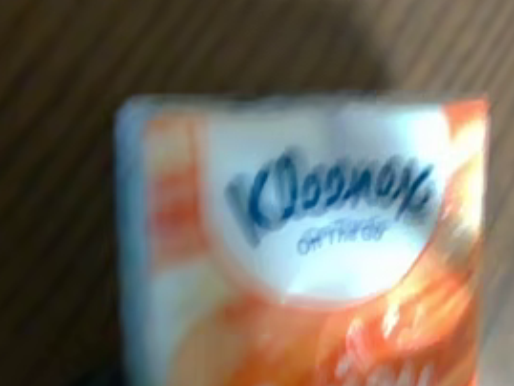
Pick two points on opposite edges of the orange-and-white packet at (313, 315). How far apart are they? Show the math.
Actual size: about 5.1 cm
Opposite edges: (123, 315), (476, 315)
Apparent size = 476 - 123 = 353 px
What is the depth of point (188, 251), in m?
0.072
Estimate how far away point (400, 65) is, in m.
0.117
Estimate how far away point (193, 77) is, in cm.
9.9
